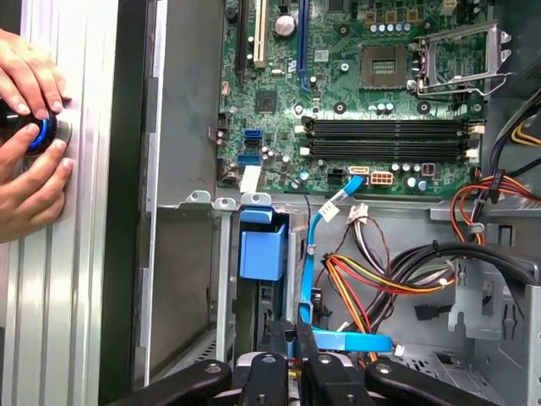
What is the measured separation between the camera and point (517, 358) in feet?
0.751

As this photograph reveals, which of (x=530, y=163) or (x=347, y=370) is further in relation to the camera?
(x=530, y=163)

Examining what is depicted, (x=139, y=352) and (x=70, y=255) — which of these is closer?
(x=139, y=352)

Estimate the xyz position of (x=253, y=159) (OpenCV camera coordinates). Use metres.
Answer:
(-0.017, -0.047, 0.328)

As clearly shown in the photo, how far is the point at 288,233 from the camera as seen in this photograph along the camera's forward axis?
19.4cm

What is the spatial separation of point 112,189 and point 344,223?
212 millimetres

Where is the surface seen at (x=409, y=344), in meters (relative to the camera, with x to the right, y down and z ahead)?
(0.132, 0.130, 0.315)

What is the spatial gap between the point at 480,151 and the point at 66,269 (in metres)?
0.456

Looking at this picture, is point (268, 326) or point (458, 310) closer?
point (268, 326)

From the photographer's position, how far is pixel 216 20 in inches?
12.92

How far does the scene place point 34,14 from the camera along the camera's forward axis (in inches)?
15.96

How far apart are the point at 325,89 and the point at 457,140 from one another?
0.127 m

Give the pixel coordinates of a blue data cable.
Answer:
(308, 274)

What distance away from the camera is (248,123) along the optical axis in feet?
1.090

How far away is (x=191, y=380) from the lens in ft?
0.319

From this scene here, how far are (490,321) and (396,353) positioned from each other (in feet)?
0.300

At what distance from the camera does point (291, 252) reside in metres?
0.192

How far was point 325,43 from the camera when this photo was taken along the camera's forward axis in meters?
0.320
